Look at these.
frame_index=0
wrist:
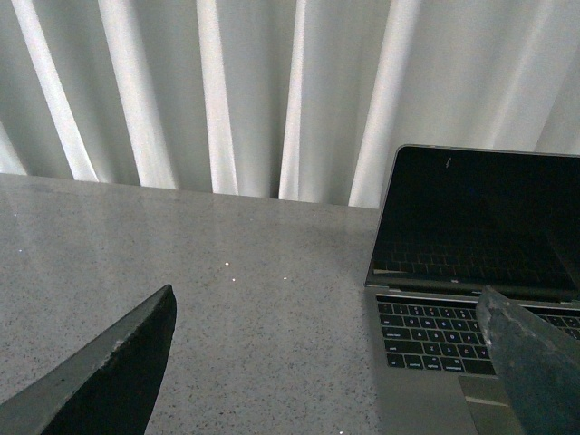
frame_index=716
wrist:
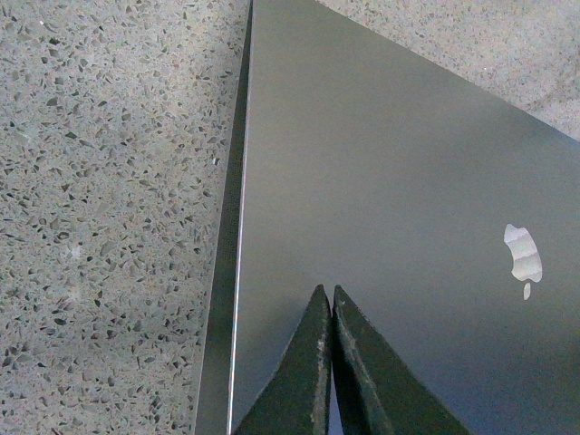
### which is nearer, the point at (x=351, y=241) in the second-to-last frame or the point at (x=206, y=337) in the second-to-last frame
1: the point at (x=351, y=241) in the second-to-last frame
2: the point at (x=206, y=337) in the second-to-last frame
2

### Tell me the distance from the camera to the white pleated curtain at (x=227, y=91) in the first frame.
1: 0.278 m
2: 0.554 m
2

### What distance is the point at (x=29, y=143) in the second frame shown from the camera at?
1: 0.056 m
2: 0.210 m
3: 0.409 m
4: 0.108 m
4

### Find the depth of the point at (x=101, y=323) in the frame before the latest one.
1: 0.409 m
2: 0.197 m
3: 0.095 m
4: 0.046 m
1

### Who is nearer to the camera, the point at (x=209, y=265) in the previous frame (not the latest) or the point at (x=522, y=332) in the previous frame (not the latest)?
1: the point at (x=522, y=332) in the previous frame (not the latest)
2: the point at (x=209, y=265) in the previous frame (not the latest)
1

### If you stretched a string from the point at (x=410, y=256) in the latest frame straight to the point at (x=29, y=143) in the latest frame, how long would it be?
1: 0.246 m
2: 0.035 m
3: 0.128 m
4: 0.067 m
3

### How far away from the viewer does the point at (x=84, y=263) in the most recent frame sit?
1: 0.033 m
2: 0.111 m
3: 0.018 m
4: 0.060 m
2

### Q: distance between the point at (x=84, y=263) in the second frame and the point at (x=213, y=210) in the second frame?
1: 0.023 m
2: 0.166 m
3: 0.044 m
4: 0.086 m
3

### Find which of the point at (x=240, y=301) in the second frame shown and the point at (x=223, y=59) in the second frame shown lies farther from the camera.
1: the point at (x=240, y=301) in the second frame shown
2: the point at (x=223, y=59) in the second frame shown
2

